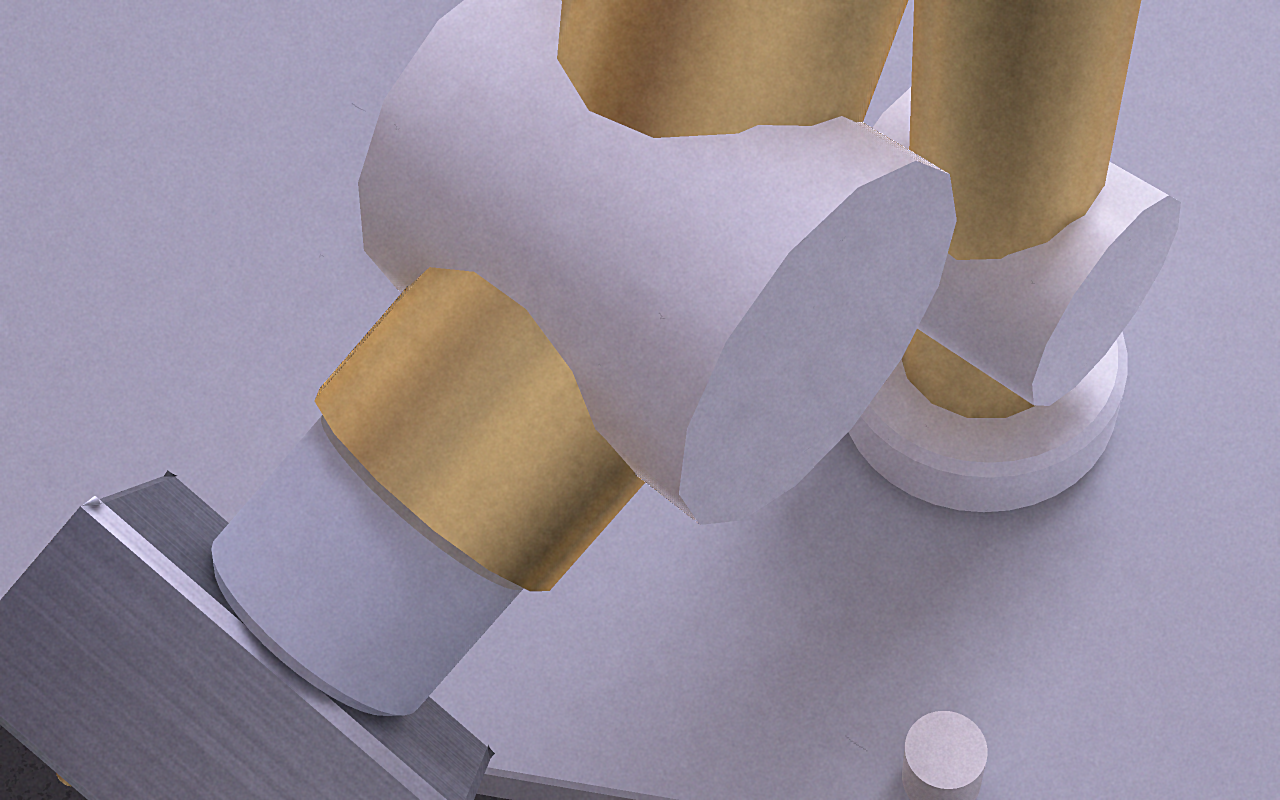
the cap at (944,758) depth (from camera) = 550 millimeters
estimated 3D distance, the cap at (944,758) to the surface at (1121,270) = 173 millimeters
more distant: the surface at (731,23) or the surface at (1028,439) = the surface at (1028,439)
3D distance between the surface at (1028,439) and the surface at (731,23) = 350 millimeters
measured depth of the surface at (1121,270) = 540 millimeters
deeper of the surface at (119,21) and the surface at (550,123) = the surface at (119,21)
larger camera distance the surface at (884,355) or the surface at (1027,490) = the surface at (1027,490)
